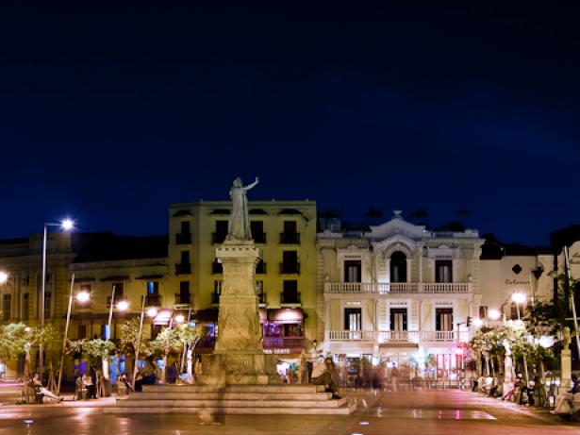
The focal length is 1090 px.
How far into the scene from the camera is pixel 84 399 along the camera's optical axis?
4500 cm

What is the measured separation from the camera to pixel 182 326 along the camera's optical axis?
62.2 m

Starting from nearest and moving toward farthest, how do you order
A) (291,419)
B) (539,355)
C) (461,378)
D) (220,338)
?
(291,419) → (220,338) → (539,355) → (461,378)

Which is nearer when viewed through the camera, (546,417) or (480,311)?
(546,417)

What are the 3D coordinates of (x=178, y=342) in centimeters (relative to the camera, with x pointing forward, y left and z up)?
(6130, 625, -700)

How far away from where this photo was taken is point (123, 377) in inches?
1904

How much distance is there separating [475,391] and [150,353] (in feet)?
59.8

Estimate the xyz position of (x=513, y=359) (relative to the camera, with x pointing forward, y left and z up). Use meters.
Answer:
(51.80, -10.51, -6.66)

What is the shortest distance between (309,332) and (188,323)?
14.5 metres

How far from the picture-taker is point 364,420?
96.2 feet

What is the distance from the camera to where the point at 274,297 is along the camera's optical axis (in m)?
79.9

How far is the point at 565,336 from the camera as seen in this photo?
123 feet

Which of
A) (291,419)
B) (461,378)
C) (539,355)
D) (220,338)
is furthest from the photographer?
(461,378)

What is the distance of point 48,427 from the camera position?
83.6 ft

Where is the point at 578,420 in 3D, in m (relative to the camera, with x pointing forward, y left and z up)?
(30.75, -8.05, -5.66)

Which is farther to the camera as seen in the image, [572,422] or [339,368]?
[339,368]

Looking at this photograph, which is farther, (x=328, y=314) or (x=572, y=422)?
(x=328, y=314)

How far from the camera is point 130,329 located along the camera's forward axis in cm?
6069

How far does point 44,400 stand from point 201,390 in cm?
1071

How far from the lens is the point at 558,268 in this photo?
76.9m

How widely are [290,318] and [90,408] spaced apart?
4228 centimetres

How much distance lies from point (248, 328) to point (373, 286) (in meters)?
43.8

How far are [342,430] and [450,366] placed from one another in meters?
52.8
